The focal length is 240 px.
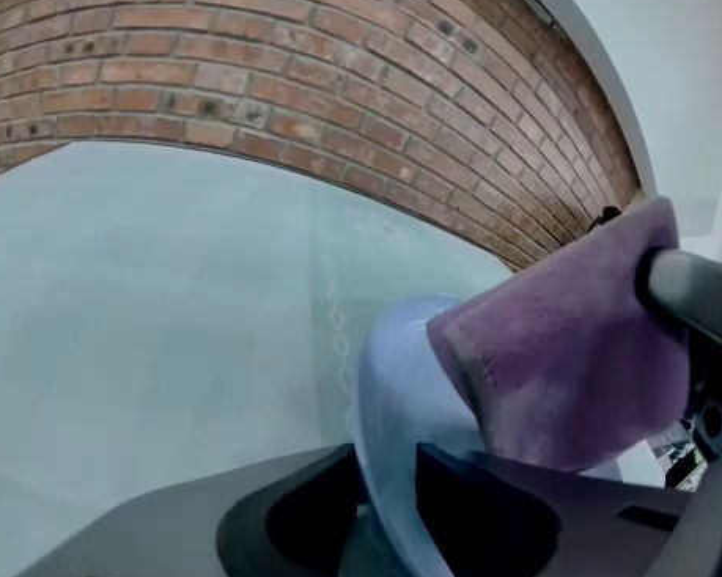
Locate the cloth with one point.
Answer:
[573, 351]

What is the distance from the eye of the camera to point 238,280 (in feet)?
0.58

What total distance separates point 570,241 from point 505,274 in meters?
0.59

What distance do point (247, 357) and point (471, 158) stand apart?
0.69 meters

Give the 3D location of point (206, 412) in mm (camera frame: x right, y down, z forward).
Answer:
(-76, 57, 95)

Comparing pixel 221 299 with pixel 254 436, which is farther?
pixel 221 299

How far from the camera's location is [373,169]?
560mm

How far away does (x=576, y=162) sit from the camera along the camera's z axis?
0.60 m

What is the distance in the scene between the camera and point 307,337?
157 millimetres

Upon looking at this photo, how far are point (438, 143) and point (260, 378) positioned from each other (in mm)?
640

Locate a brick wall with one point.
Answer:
(274, 69)

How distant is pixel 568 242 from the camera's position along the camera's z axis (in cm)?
81.7

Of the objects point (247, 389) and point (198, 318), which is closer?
point (247, 389)

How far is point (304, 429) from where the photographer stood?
0.11m

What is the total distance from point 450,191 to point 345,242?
473mm

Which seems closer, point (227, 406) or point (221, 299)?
point (227, 406)

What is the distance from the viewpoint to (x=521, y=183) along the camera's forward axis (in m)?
0.64

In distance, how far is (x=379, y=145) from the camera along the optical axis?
0.53m

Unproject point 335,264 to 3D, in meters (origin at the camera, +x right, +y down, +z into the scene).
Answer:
(-0.026, -0.025, 0.248)
